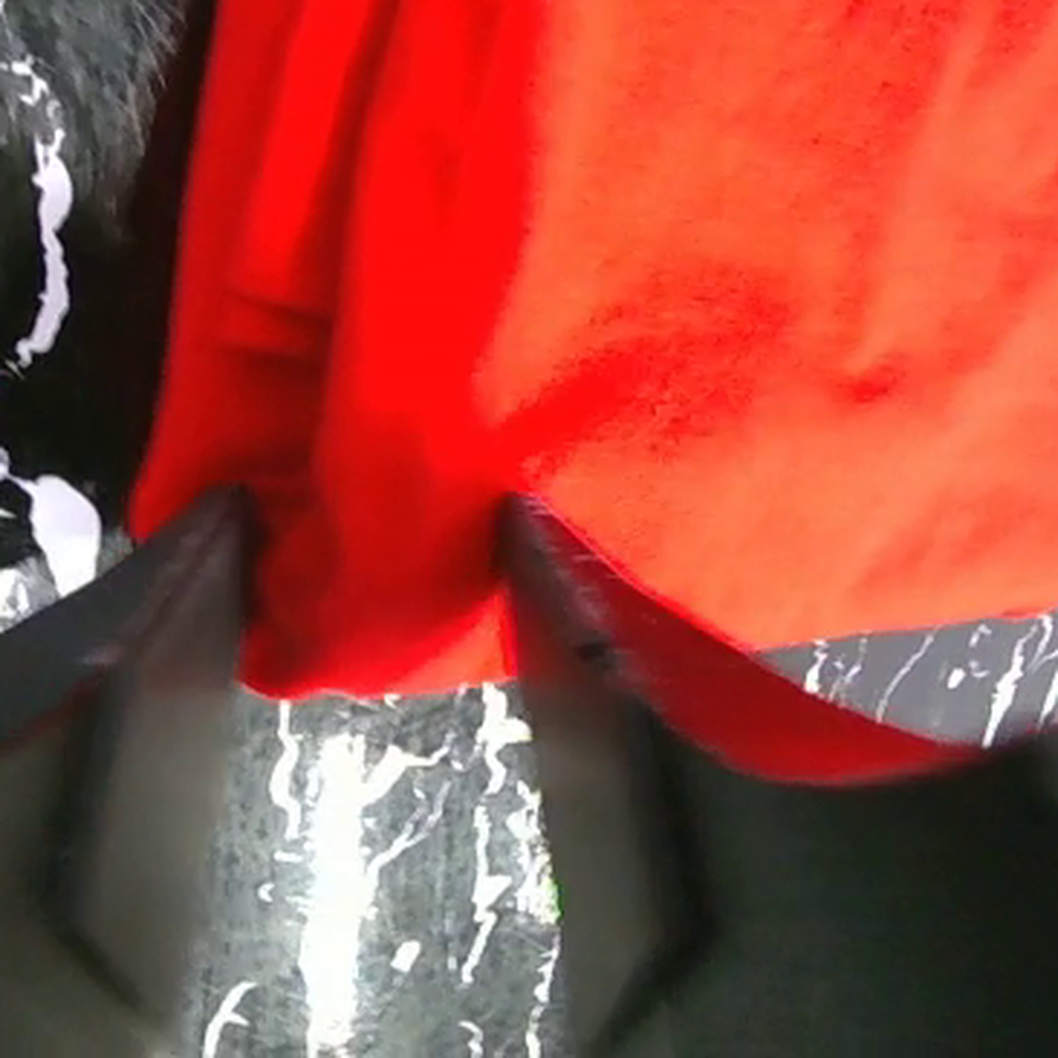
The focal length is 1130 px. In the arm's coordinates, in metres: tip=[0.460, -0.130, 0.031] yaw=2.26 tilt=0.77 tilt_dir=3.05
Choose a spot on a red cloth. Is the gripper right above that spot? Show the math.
Red cloth: at (735, 62)
Spot straight below the gripper: (368, 520)
Error right in the image ~ 0.065 m
Error up in the image ~ 0.057 m
Image right, in the arm's axes = (cos(yaw), sin(yaw)) = (cos(2.26), sin(2.26)) = (-0.636, 0.772)
Image up, in the arm's axes = (-sin(yaw), cos(yaw)) = (-0.772, -0.636)
Move = error right * image right + error up * image up = 0.065 * (-0.636, 0.772) + 0.057 * (-0.772, -0.636) = (-0.085, 0.014) m
Target = tip + move = (0.460, -0.130) + (-0.085, 0.014) = (0.375, -0.116) m
Length of the move = sqrt((-0.085)**2 + 0.014**2) = 0.086 m
Lined up (within 0.02 m)? 0.086 >= 0.02, so no
